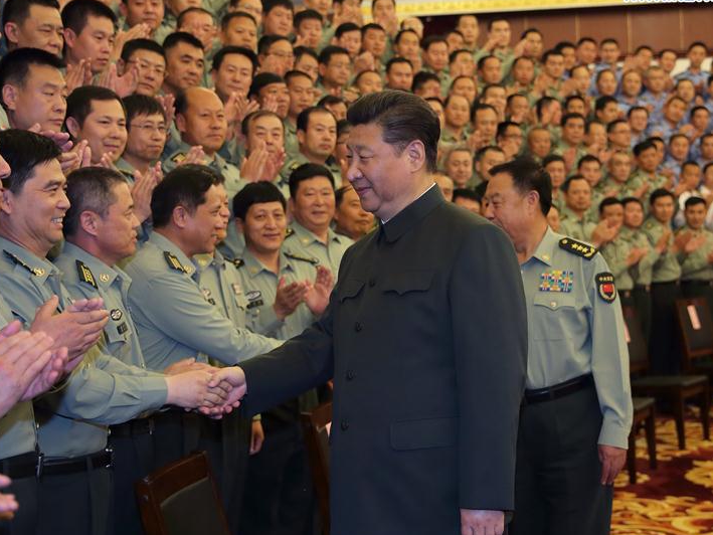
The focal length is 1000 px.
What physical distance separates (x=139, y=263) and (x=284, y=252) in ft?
3.24

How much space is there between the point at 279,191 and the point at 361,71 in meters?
3.46

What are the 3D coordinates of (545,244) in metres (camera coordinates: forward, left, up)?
(3.08, -0.58, 0.07)

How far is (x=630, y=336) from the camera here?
18.8ft

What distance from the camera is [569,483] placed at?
2.94 meters

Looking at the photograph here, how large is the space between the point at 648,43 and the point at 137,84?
27.6ft

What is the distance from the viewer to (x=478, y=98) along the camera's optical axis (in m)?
7.98

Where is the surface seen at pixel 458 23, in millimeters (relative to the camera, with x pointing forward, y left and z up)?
(10468, -1057, 2541)

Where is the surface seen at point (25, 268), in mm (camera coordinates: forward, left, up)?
(2240, 748, -1)

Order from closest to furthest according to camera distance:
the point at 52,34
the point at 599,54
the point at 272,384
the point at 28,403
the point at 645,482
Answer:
1. the point at 28,403
2. the point at 272,384
3. the point at 52,34
4. the point at 645,482
5. the point at 599,54

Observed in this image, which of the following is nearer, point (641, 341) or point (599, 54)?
point (641, 341)

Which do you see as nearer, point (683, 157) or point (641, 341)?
point (641, 341)

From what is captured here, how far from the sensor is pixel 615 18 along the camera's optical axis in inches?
444

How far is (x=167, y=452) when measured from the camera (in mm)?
2740

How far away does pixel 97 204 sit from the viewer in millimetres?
2572

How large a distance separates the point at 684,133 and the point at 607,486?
20.9ft

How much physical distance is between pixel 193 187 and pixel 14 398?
1.48m

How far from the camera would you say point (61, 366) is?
5.62 ft

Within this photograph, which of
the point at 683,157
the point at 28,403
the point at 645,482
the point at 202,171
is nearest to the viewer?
the point at 28,403

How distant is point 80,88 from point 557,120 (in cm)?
540

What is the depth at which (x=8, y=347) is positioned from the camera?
1567mm

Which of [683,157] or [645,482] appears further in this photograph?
[683,157]

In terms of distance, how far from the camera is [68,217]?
259cm
